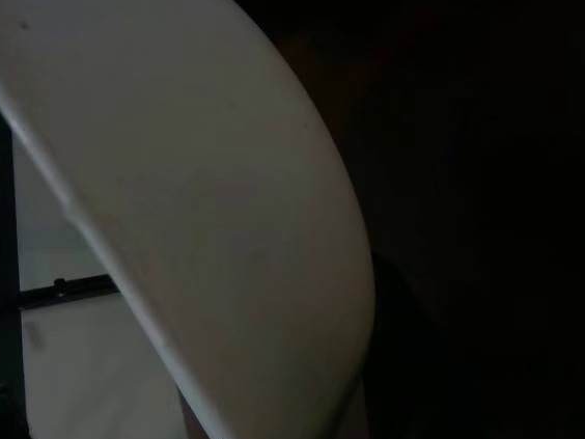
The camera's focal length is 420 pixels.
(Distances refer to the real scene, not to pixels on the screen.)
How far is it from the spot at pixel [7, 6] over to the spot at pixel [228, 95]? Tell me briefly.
37mm
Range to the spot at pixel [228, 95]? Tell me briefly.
65mm, roughly.
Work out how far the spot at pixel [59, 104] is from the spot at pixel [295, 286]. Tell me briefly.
About 44mm.
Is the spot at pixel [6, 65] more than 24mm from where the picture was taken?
Yes
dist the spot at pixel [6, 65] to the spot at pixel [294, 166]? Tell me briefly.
45mm or so.
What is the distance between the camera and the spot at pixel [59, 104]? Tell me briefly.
It's 61mm away.
